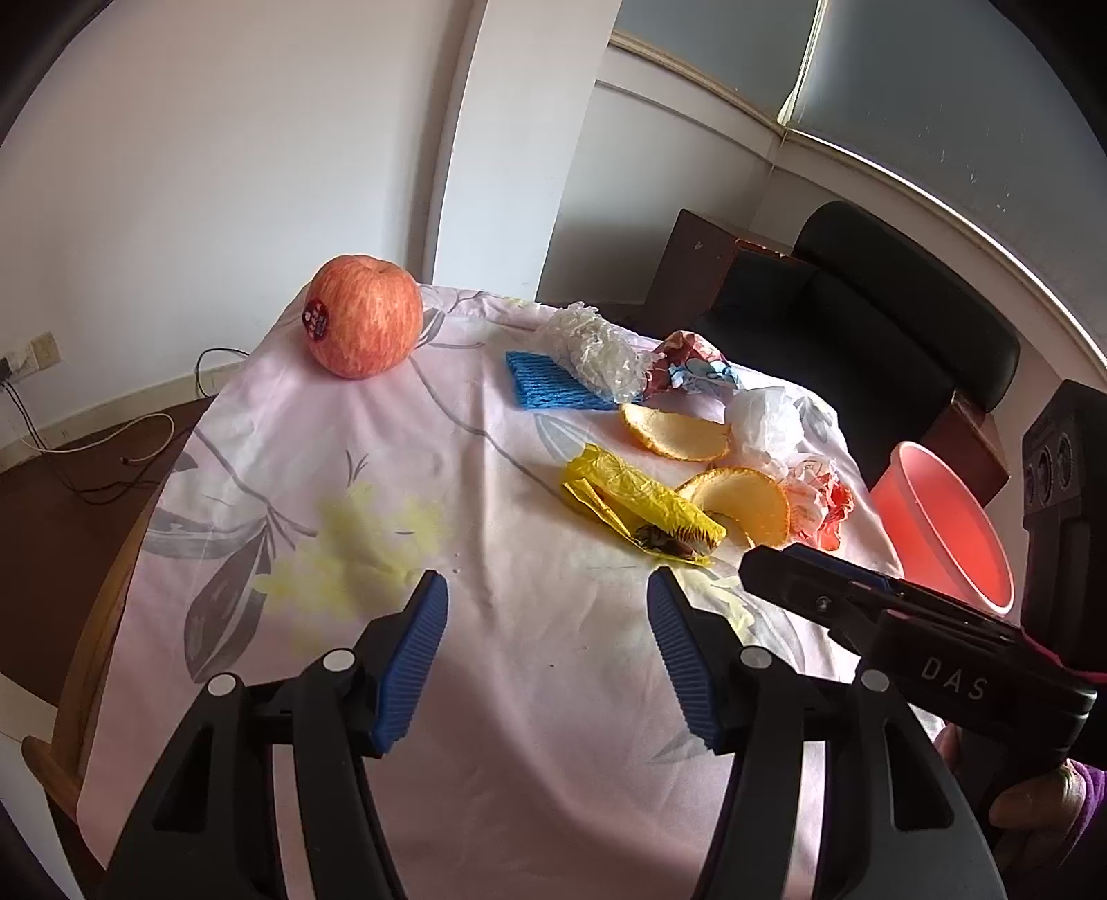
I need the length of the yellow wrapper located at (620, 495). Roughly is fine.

9 cm

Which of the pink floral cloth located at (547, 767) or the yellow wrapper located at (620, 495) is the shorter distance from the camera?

the pink floral cloth

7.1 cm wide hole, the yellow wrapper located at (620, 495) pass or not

yes

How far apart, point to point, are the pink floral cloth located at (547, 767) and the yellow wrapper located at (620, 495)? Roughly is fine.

14 cm

